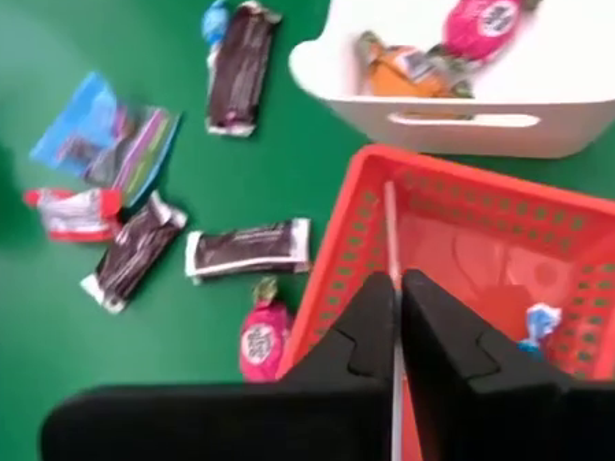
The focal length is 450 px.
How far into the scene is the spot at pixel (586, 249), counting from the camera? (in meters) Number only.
0.178

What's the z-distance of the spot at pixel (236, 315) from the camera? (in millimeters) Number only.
262

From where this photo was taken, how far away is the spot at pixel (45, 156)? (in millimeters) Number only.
315

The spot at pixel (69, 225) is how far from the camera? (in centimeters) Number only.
29.9

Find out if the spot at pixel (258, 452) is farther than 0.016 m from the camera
yes

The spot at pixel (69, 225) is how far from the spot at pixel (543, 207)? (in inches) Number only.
11.0

